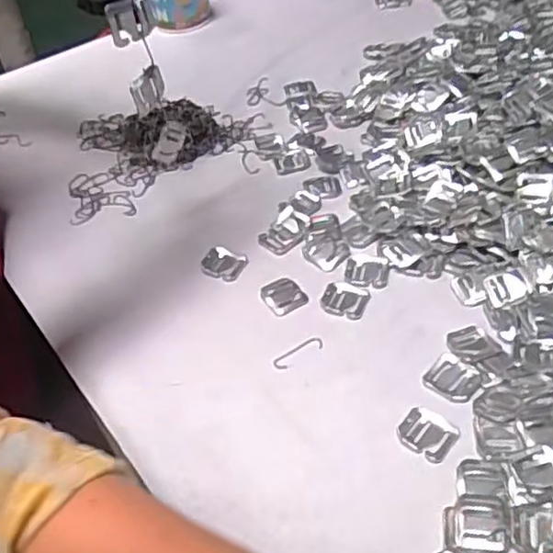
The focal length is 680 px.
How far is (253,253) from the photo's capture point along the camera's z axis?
0.597 m

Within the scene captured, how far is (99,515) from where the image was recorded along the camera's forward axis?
0.280 m

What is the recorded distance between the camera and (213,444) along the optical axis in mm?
467

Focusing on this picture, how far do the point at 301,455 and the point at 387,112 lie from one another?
0.406 metres

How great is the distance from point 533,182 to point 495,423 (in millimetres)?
219

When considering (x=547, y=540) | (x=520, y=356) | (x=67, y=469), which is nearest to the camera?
(x=67, y=469)

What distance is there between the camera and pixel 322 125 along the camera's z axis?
731 mm

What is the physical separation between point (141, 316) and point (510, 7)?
628mm

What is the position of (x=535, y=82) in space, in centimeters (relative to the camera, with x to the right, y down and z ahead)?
(24.2, -18.2, 63.9)

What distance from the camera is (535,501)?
403 mm

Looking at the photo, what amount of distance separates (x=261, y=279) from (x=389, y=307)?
11.0 cm

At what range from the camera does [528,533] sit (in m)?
0.392

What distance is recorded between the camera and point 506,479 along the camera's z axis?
0.418 m

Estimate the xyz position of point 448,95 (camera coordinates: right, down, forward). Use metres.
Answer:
(0.176, -0.184, 0.698)

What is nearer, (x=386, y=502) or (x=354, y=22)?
(x=386, y=502)

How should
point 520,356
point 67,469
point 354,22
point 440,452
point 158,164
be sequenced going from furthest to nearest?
point 354,22 > point 158,164 > point 520,356 > point 440,452 > point 67,469

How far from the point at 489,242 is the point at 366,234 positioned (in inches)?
4.10

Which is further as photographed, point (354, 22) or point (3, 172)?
point (354, 22)

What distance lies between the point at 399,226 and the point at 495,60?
0.246 metres

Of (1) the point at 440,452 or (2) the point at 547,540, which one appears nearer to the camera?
(2) the point at 547,540

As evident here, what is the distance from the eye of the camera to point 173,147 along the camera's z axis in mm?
588

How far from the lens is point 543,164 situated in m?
0.569

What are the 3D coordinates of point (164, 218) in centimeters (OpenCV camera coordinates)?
(-10.6, -5.5, 64.8)
